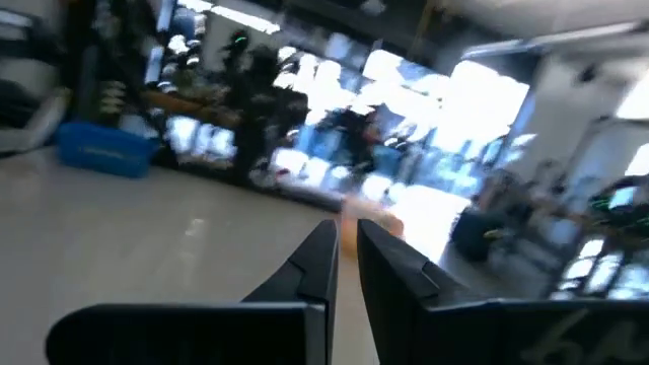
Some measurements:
What's the spatial distance between the point at (16, 242) and the point at (590, 68)? Measure in metres.
=> Around 3.68 metres.
Tell me how far into the scene the point at (16, 242) sits, measured from the camera. Measure in metres.
=> Around 0.37 metres.
Say the depth of the point at (590, 68). Measure in metres.
=> Around 2.75 metres.
